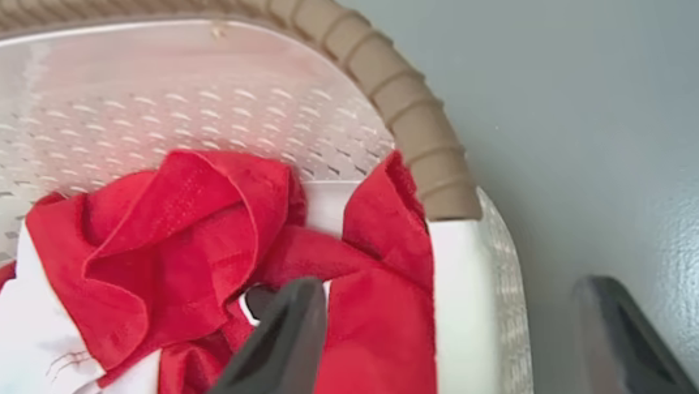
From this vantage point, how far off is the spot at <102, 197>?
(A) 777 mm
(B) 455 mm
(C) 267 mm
(C) 267 mm
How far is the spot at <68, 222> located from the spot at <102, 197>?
16 mm
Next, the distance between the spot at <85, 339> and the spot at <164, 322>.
30 mm
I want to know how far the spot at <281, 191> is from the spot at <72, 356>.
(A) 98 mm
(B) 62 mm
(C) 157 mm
(A) 98 mm
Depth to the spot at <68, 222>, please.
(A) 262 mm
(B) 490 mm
(A) 262 mm
